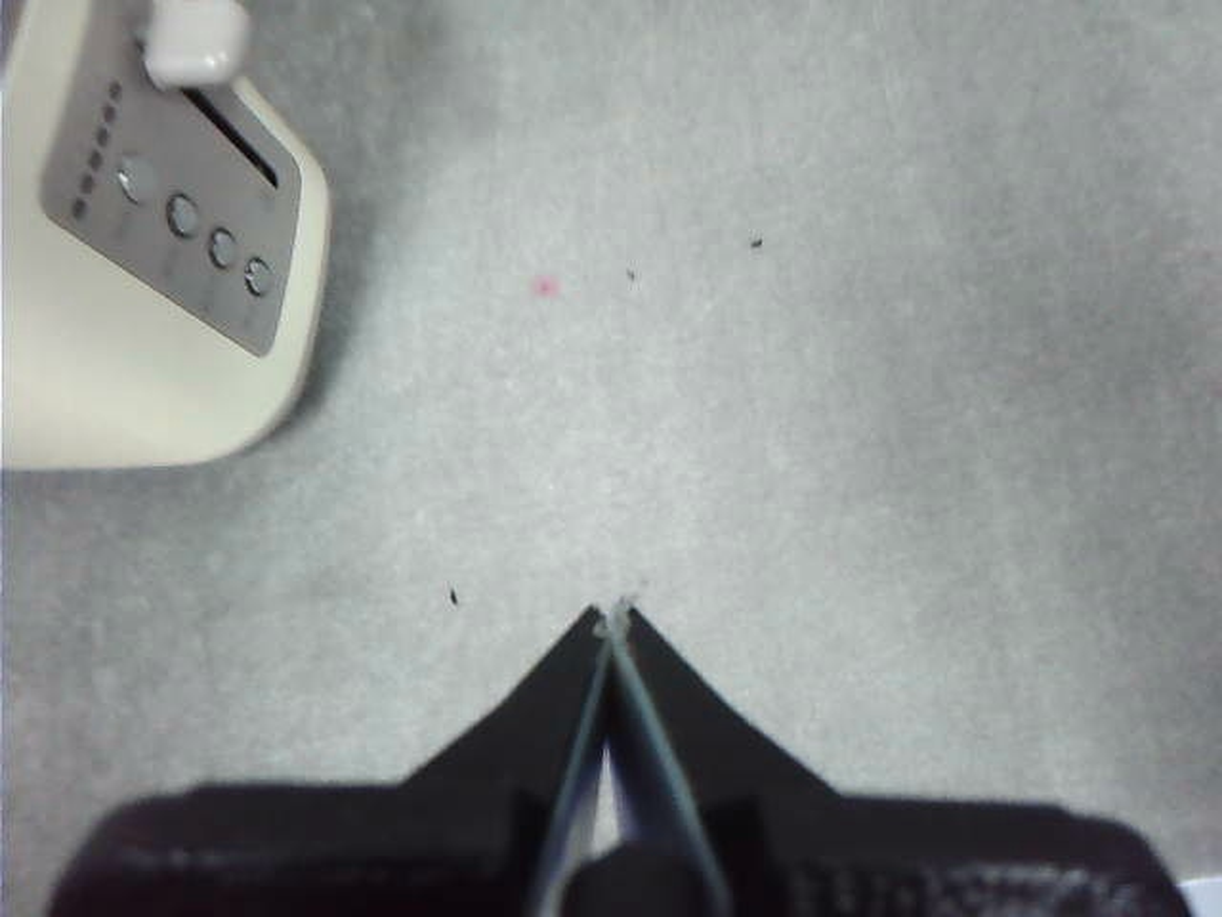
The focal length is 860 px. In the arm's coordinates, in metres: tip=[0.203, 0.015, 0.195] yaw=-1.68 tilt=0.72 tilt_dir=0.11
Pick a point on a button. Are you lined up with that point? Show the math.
Button: at (136, 180)
Spot straight below the gripper: (720, 692)
Gap right in the picture ≈ -0.155 m
Gap up in the picture ≈ 0.137 m
Picture right, in the arm's axes = (cos(yaw), sin(yaw)) = (cos(-1.68), sin(-1.68)) = (-0.109, -0.994)
Picture up, in the arm's axes = (-sin(yaw), cos(yaw)) = (0.994, -0.109)
Move = gap right · picture right + gap up · picture up = -0.155 · (-0.109, -0.994) + 0.137 · (0.994, -0.109) = (0.153, 0.139) m
Goal = tip + move = (0.203, 0.015) + (0.153, 0.139) = (0.356, 0.154) m
Length of the move = √(0.153² + 0.139²) = 0.207 m
Lined up (within 0.02 m)? 0.207 ≥ 0.02, so no
